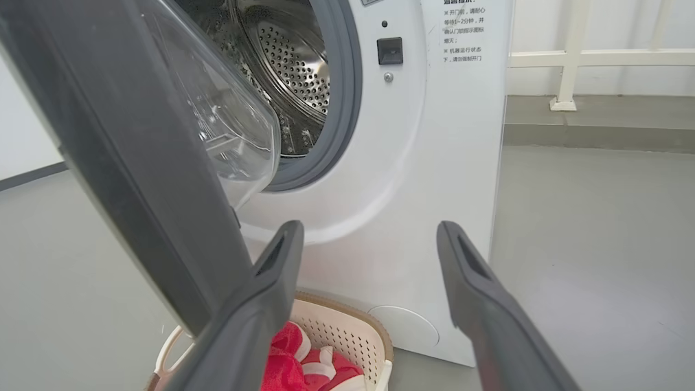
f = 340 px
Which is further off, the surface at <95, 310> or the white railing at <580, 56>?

The white railing at <580, 56>.

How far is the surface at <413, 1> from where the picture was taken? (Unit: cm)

26.1 cm.

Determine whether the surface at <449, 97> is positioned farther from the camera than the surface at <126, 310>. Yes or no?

No.

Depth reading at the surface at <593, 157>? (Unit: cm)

92.2 cm.

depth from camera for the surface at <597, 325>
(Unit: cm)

54.3 cm.

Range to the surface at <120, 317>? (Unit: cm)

74.6 cm.

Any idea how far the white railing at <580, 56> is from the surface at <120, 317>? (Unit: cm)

138.0 cm.

